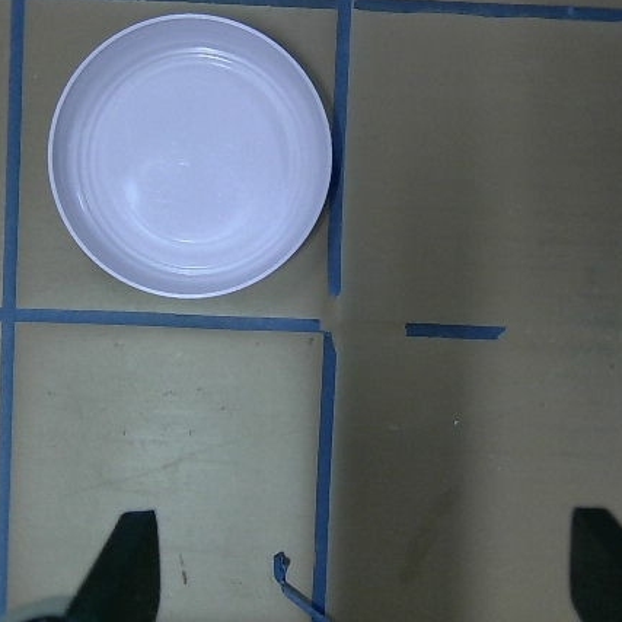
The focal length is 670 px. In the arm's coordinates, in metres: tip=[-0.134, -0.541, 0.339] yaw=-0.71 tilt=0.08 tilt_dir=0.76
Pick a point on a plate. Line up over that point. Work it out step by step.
Plate: pixel (190, 137)
Going straight down, the gripper lands at: (329, 338)
Offset right in the image ≈ -0.101 m
Offset up in the image ≈ 0.150 m
Image right, in the arm's axes = (cos(yaw), sin(yaw)) = (cos(-0.71), sin(-0.71)) = (0.758, -0.652)
Image up, in the arm's axes = (-sin(yaw), cos(yaw)) = (0.652, 0.758)
Move = offset right × image right + offset up × image up = -0.101 × (0.758, -0.652) + 0.150 × (0.652, 0.758) = (0.021, 0.180) m
Target = tip + move = (-0.134, -0.541) + (0.021, 0.180) = (-0.113, -0.361) m
Length of the move = √(0.021² + 0.180²) = 0.181 m
Lined up already (within 0.02 m)? 0.181 ≥ 0.02, so no
